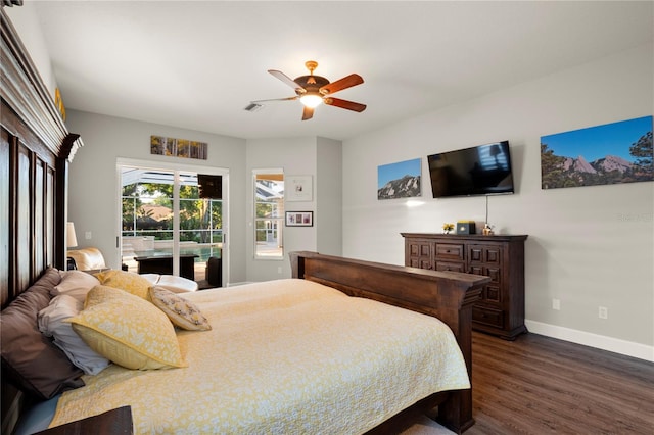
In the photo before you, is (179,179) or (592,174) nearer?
(592,174)

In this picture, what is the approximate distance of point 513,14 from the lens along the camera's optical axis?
2.46 metres

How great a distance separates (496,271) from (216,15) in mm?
3592

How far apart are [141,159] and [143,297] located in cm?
390

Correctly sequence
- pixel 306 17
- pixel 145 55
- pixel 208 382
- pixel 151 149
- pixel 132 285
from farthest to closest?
pixel 151 149
pixel 145 55
pixel 306 17
pixel 132 285
pixel 208 382

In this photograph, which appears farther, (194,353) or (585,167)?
(585,167)

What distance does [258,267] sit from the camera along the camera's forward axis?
6.05 meters

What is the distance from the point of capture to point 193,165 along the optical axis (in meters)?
5.55

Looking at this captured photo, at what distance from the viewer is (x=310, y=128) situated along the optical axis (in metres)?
5.43

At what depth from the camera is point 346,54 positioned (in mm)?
3012

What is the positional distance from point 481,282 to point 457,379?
1.82 ft

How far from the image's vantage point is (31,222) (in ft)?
5.82

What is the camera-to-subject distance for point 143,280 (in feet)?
7.07

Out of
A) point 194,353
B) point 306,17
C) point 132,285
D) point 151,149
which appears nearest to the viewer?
point 194,353

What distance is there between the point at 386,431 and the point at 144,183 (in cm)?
520

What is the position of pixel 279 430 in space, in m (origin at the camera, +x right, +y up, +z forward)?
(-0.17, -0.78, 1.16)

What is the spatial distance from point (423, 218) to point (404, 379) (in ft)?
11.4

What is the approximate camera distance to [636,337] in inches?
115

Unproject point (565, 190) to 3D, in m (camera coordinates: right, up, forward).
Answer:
(2.52, 0.29, 3.37)

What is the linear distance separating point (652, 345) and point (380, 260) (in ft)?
10.8

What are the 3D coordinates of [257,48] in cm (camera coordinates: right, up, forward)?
(-64, 155, 291)

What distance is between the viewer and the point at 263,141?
6066mm

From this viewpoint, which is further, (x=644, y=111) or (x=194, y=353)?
(x=644, y=111)
